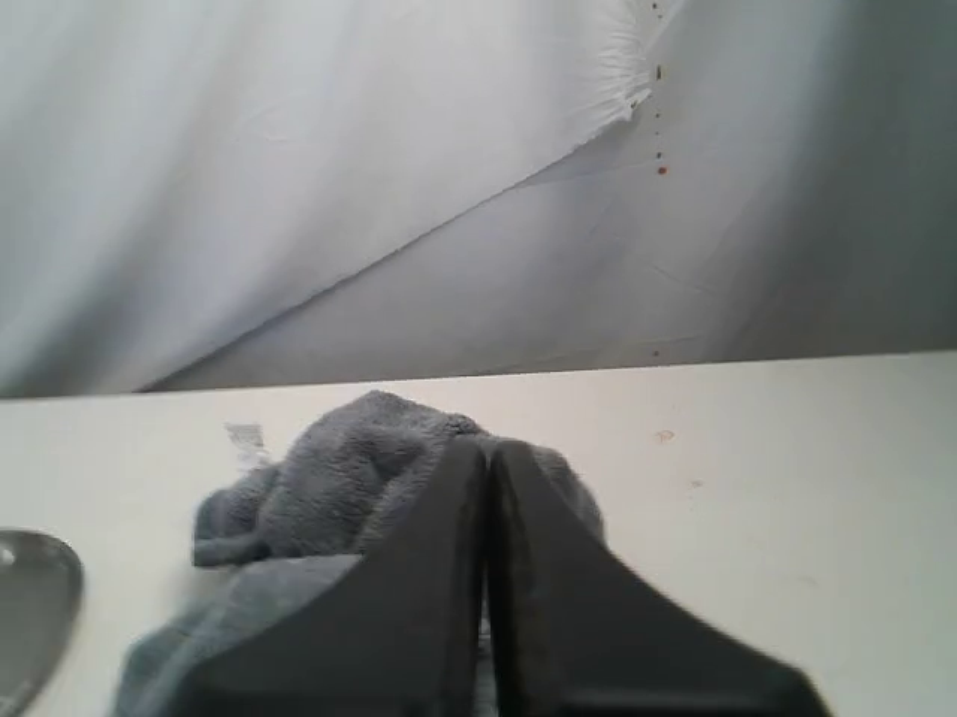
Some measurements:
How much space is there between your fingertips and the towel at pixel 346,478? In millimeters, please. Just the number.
328
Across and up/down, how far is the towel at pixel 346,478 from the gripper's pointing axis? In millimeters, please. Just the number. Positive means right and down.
-76, 160
